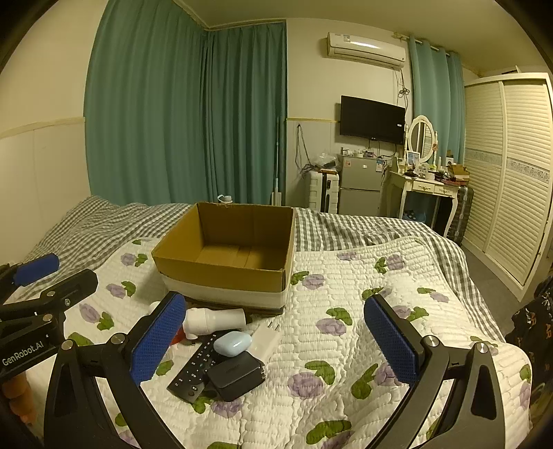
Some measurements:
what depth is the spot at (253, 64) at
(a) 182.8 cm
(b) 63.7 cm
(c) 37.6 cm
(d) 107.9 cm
(a)
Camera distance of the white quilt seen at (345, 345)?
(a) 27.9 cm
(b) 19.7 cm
(a)
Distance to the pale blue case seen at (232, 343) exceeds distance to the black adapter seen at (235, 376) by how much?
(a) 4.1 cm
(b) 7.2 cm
(a)
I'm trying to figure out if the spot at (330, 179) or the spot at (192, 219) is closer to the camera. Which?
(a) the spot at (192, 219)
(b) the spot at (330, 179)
(a)
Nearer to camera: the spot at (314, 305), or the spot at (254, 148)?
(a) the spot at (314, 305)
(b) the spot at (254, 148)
(a)
